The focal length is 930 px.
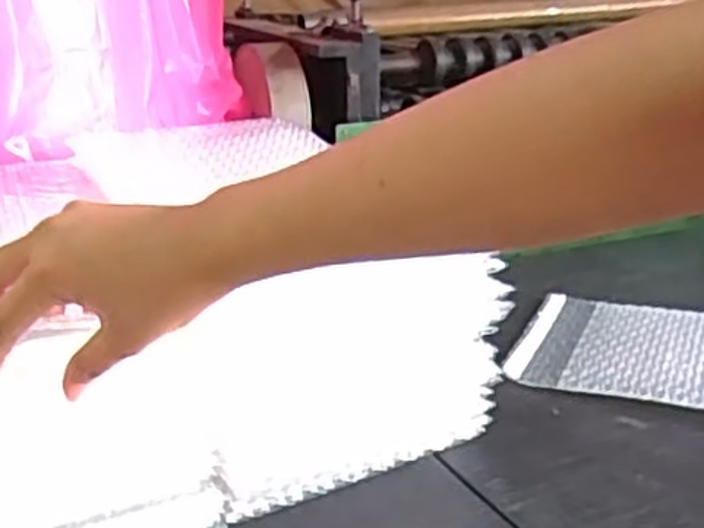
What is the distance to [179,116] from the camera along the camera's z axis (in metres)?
0.883

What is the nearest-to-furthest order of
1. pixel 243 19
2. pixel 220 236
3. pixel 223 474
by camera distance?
pixel 220 236, pixel 223 474, pixel 243 19

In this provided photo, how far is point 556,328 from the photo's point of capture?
78.3 cm

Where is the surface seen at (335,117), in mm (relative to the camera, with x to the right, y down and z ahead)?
(-18, -158, 1008)

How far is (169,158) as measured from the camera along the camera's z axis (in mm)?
681

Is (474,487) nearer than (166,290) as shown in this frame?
No

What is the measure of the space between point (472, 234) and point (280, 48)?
0.694m

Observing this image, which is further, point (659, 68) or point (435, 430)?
point (435, 430)

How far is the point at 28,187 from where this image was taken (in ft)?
2.180

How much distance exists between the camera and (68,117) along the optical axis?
2.458ft

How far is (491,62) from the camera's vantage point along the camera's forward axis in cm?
111.9

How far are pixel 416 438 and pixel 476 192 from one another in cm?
27.5

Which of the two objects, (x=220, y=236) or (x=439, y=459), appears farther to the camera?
(x=439, y=459)

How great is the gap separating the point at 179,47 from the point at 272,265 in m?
0.499

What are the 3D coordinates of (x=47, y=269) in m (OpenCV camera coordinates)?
(-0.135, 0.003, 0.406)

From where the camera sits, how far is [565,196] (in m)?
0.333

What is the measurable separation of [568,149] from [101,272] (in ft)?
0.692

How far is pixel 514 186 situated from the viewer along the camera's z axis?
1.127 ft

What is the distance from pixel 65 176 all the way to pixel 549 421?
0.394 m

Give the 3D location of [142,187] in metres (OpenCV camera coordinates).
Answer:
(-0.149, -0.054, 0.655)

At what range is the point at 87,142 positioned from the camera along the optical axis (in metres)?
0.684

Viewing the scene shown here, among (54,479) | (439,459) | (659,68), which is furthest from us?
(439,459)

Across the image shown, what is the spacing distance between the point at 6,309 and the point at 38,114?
361 millimetres
